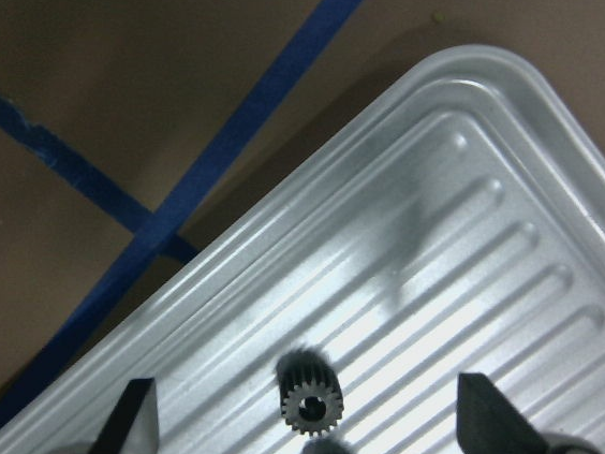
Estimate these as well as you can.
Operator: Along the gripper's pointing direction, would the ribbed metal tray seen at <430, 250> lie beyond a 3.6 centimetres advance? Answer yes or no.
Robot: No
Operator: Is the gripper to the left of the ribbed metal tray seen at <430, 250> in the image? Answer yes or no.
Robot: Yes
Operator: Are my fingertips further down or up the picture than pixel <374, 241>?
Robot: Down
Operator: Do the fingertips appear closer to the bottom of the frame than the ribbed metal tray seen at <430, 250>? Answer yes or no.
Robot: Yes
